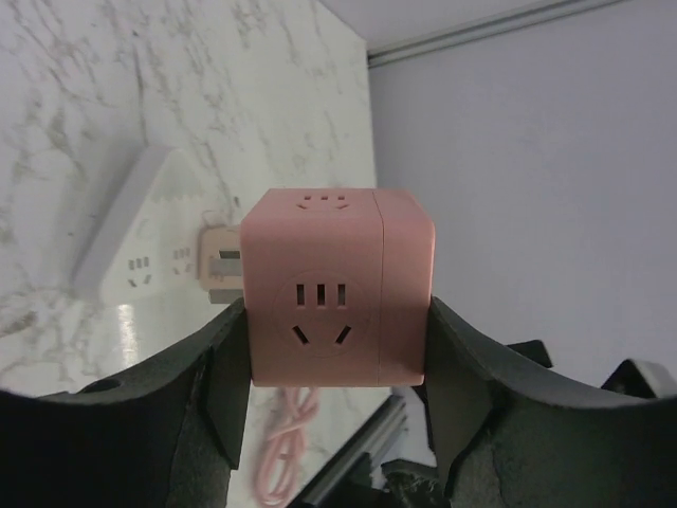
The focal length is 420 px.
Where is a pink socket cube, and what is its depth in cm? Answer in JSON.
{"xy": [323, 233], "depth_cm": 12.0}
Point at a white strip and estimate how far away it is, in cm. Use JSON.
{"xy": [129, 228], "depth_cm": 30.3}
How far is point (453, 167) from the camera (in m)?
0.822
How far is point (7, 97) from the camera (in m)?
0.271
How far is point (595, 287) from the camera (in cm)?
73.1
